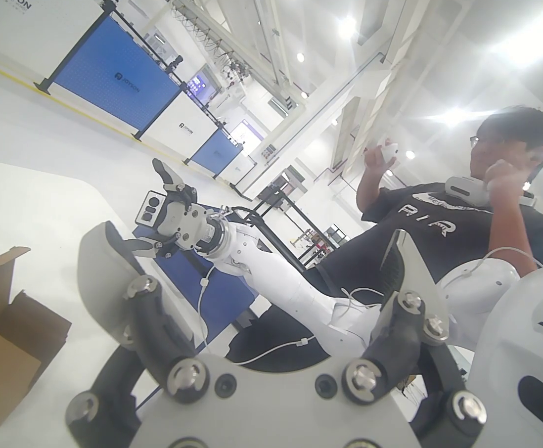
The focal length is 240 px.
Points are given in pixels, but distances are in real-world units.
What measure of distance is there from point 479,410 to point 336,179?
748.9cm

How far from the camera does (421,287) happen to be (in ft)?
0.30

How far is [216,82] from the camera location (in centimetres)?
622.2

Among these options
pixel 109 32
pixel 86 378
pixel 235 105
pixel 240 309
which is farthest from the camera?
pixel 235 105

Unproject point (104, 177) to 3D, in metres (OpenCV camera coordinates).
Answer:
(-1.597, -0.446, 2.248)

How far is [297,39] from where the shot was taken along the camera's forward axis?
5.48 metres

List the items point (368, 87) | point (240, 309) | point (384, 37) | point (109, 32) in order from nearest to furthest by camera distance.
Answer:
point (240, 309) → point (109, 32) → point (384, 37) → point (368, 87)

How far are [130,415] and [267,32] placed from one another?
6538 millimetres

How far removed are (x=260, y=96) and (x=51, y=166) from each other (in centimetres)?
608.7

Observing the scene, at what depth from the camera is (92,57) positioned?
253.2 centimetres

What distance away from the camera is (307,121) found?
597.7 centimetres

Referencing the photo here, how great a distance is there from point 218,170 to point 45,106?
12.406 feet

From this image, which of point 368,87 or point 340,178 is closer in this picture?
point 368,87

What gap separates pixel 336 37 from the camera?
4918 mm

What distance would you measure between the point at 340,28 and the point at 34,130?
552.5 centimetres

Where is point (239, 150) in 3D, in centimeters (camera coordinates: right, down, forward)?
(-79.2, -183.0, 590.1)

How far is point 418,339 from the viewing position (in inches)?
2.91

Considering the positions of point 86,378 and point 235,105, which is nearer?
point 86,378

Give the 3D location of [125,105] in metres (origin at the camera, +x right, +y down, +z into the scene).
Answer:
(-2.023, -1.636, 3.219)

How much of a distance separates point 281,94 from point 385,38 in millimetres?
2744

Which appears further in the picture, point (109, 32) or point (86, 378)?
point (109, 32)

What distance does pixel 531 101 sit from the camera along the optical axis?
3754 millimetres

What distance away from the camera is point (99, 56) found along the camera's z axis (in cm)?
257.4
